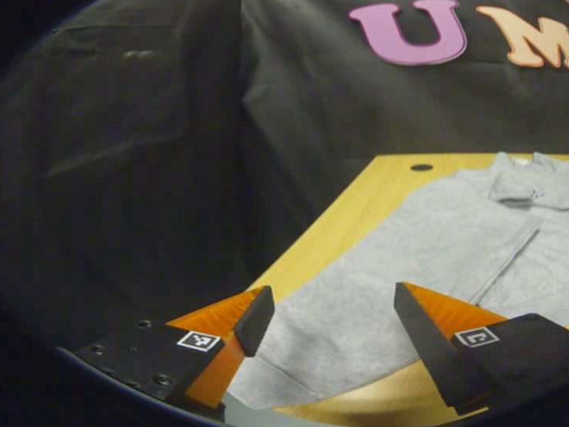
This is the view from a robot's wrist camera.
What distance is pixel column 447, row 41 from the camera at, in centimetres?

approximately 39.2 cm

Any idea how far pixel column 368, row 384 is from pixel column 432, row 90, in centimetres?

approximately 75.1 cm

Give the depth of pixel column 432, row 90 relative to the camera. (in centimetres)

approximately 52.4 cm

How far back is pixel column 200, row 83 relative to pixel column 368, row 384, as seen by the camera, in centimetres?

approximately 42.3 cm

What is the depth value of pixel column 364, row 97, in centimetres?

approximately 62.0 cm

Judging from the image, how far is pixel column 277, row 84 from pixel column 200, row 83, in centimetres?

approximately 24.8 cm

